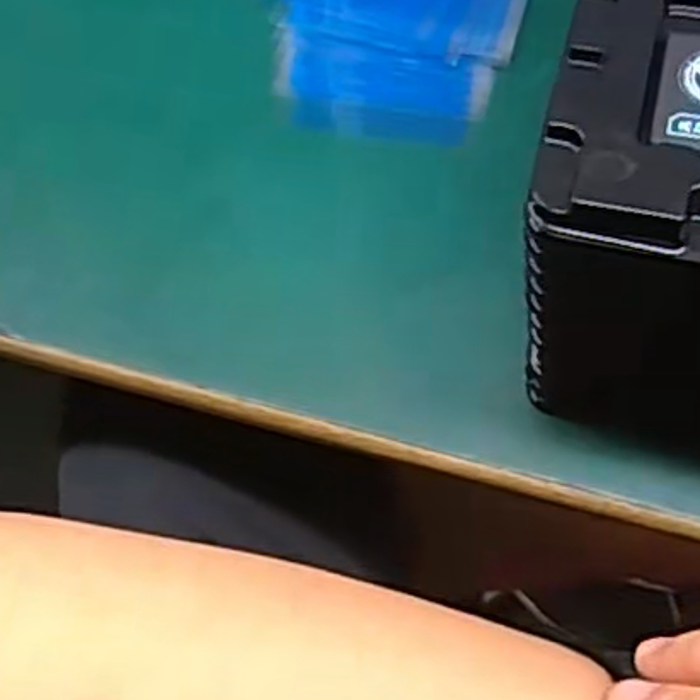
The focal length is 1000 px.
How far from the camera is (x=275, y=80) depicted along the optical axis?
46.8 centimetres

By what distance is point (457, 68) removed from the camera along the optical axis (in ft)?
1.463

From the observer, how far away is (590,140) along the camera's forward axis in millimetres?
270

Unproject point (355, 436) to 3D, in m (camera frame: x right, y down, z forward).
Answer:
(0.002, 0.032, 0.384)

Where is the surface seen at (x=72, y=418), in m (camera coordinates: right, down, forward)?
(-0.133, 0.031, 0.499)

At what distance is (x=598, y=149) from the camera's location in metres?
0.268

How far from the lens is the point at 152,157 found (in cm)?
45.7

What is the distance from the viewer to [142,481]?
479 millimetres

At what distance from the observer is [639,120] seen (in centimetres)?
26.9

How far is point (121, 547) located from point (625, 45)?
0.638 feet

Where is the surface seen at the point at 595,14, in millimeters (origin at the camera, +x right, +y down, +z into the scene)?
(76, -103, 295)

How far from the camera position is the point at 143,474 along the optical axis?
0.480 m

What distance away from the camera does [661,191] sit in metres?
0.256
